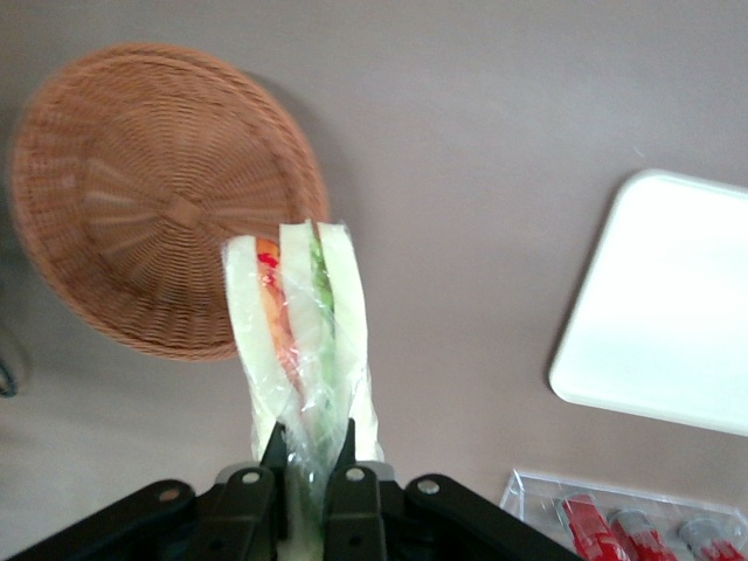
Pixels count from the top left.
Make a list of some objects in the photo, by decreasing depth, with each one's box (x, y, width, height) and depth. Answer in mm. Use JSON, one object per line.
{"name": "clear plastic container", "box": [499, 471, 249, 90], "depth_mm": 589}
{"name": "red soda can", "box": [555, 493, 76, 68], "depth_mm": 534}
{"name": "white tray", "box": [549, 171, 199, 265], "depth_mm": 499}
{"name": "brown wicker basket", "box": [11, 43, 317, 317], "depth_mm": 441}

